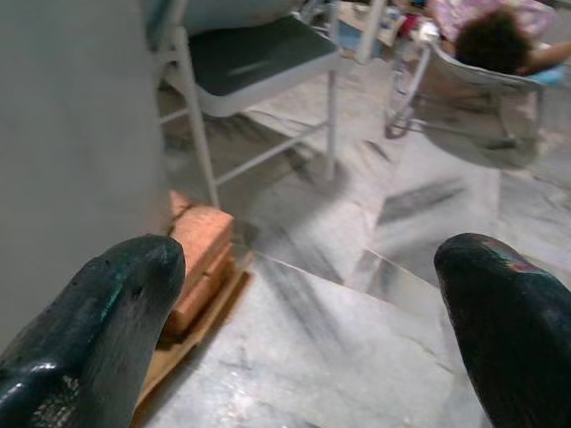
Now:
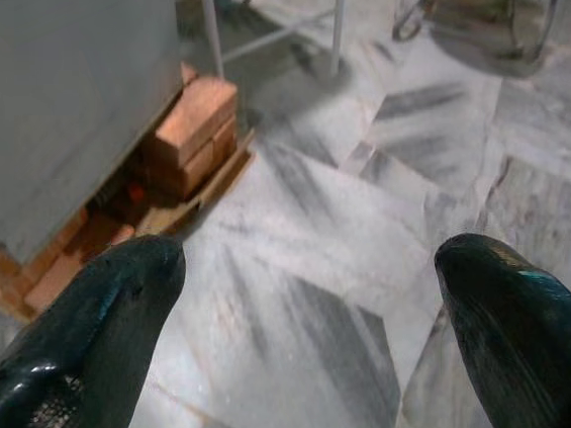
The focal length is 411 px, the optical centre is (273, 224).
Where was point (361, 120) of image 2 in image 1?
[363, 227]
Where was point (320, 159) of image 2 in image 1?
[324, 274]
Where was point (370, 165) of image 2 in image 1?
[377, 277]
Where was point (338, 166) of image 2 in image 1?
[343, 281]
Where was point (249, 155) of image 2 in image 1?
[247, 276]
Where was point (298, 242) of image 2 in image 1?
[307, 377]
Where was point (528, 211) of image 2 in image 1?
hidden
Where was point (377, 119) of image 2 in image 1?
[379, 224]
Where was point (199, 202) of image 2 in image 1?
[196, 342]
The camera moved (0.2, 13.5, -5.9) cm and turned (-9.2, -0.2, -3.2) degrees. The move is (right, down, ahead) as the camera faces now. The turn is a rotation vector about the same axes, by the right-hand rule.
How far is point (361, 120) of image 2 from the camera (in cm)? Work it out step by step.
Same point in image 1: (363, 227)
Lens distortion: small
Corrected for the turn = (363, 227) rotated by (9.2, 0.2, 3.2) degrees = (367, 166)
Shift in y = 166 − 120 = 46 px
Pixels from centre = 166 − 224 = -58 px
Depth = (focal length × move down − pixels from centre × move ahead) ÷ shift = (411 × 13.5 − (-58) × (-5.9)) ÷ 46 = (5548.5 − 342.2) ÷ 46 = 5206.3 ÷ 46 = 113.2 cm
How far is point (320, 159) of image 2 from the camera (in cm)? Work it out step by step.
Same point in image 1: (324, 274)
Lens distortion: small
Corrected for the turn = (324, 274) rotated by (9.2, 0.2, 3.2) degrees = (324, 211)
Shift in y = 211 − 159 = 52 px
Pixels from centre = 211 − 224 = -13 px
Depth = (focal length × move down − pixels from centre × move ahead) ÷ shift = (411 × 13.5 − (-13) × (-5.9)) ÷ 52 = (5548.5 − 76.7) ÷ 52 = 5471.8 ÷ 52 = 105.2 cm
